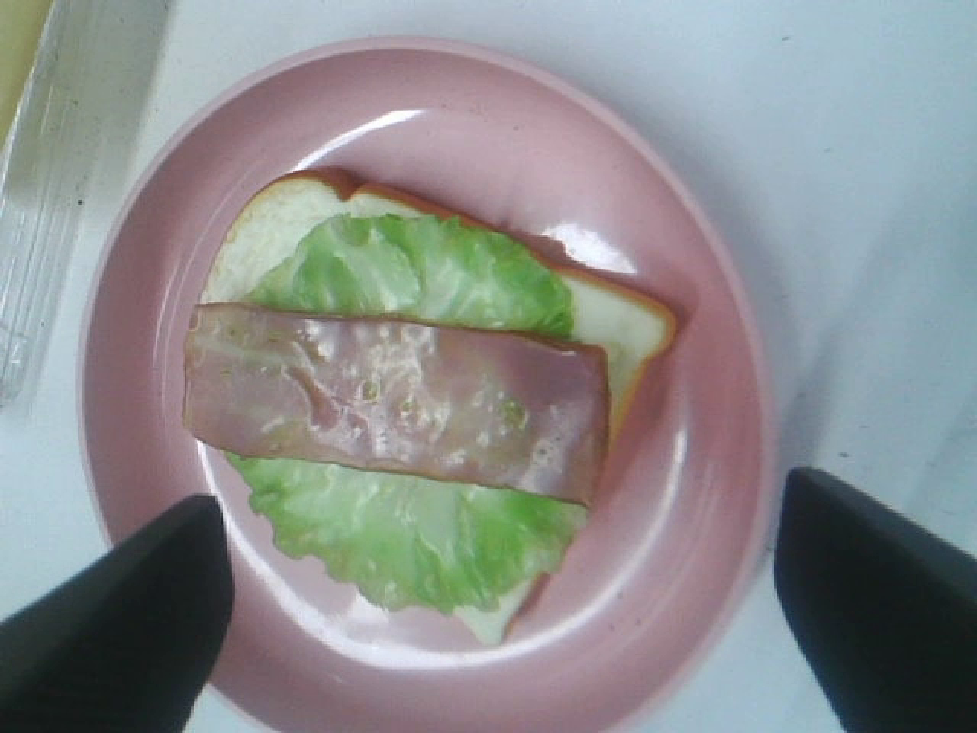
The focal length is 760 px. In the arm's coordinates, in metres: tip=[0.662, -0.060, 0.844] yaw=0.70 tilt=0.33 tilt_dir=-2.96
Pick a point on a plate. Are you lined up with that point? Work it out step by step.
Plate: at (452, 122)
Where the gripper would land: (569, 406)
Error right in the picture ≈ -0.042 m
Error up in the picture ≈ 0.072 m
Picture right, in the arm's axes = (cos(yaw), sin(yaw)) = (cos(0.70), sin(0.70)) = (0.765, 0.644)
Picture up, in the arm's axes = (-sin(yaw), cos(yaw)) = (-0.644, 0.765)
Move = error right * picture right + error up * picture up = -0.042 * (0.765, 0.644) + 0.072 * (-0.644, 0.765) = (-0.078, 0.028) m
Target = tip + move = (0.662, -0.060) + (-0.078, 0.028) = (0.584, -0.032) m
Length of the move = sqrt((-0.078)^2 + 0.028^2) = 0.083 m
Lined up (within 0.02 m)? 0.083 >= 0.02, so no
